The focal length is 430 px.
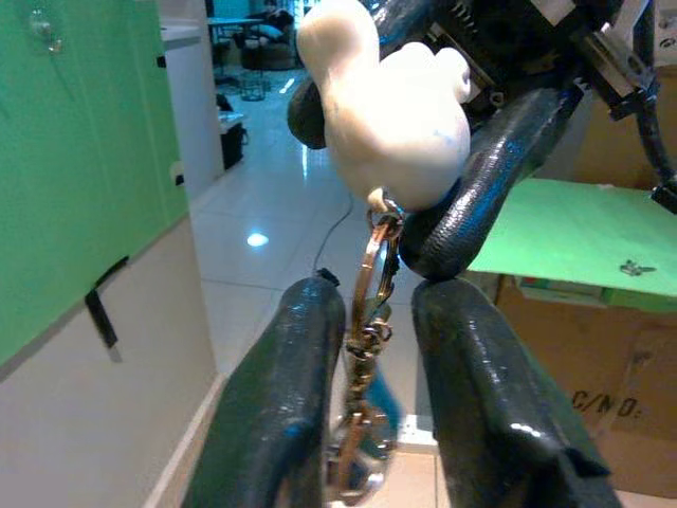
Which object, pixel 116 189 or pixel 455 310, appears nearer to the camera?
pixel 455 310

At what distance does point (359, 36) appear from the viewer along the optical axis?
0.277 ft

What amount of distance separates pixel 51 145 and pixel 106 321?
0.843 feet

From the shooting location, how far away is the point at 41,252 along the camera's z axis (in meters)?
0.507

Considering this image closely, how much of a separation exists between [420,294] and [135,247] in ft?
2.262

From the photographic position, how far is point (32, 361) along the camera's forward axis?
1.700 feet

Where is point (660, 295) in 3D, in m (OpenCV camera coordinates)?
(0.438, 0.054, 0.598)

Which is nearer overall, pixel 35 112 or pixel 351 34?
pixel 351 34

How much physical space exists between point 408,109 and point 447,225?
0.025m

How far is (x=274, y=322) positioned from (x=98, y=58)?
2.030 feet

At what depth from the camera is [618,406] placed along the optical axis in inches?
33.01

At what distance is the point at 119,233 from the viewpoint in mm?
640

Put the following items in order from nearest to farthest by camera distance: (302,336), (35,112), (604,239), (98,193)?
(302,336) → (35,112) → (98,193) → (604,239)

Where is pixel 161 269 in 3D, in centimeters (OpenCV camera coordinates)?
(-32.6, 2.3, 77.6)

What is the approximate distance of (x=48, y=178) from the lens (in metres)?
0.502

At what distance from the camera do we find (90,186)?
0.568 meters

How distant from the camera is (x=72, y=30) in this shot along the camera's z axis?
1.672 ft

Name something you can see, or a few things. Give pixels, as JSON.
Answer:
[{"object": "brass ring", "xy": [372, 270]}]
